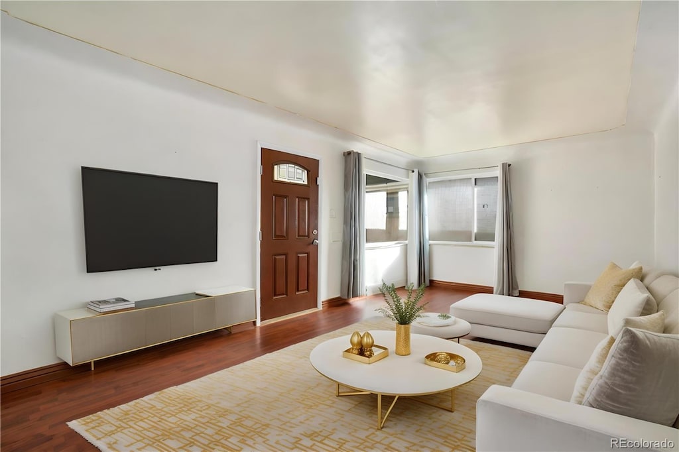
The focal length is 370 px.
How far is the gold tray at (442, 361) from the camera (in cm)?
230.7
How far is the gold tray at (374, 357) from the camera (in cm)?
245.3
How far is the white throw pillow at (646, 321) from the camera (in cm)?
179.0
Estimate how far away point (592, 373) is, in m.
1.560
